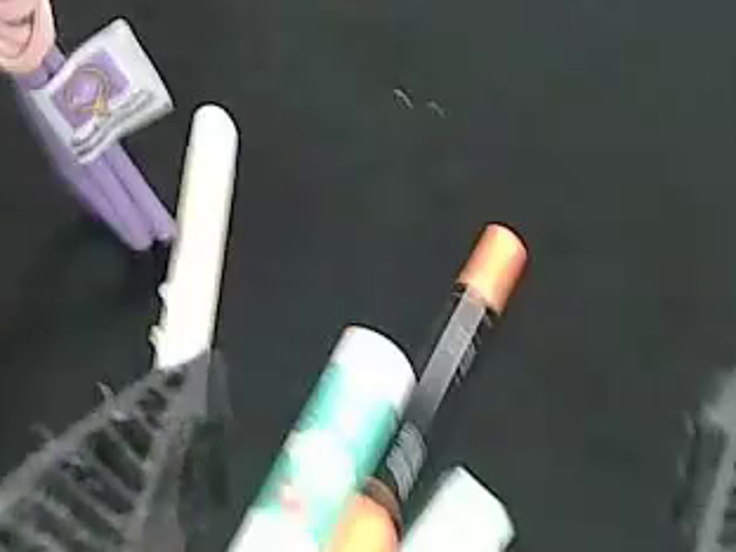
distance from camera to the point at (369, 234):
34.6 cm
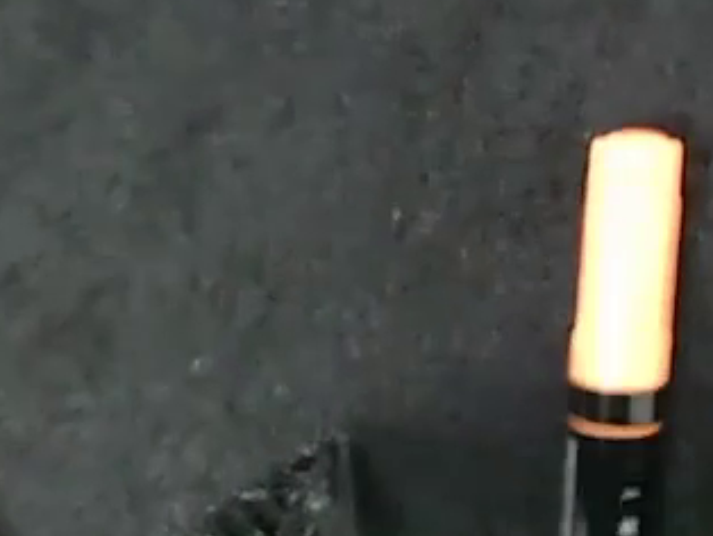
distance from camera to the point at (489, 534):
12.6 cm
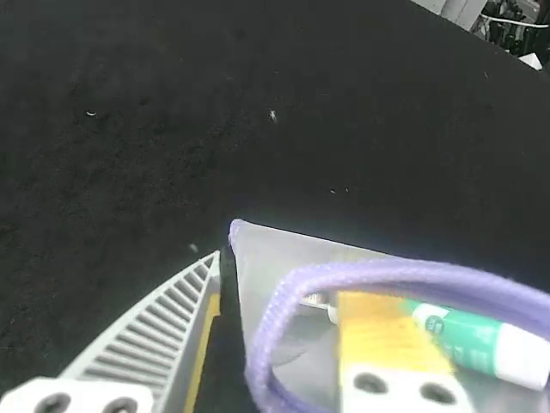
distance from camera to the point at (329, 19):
34.7 cm
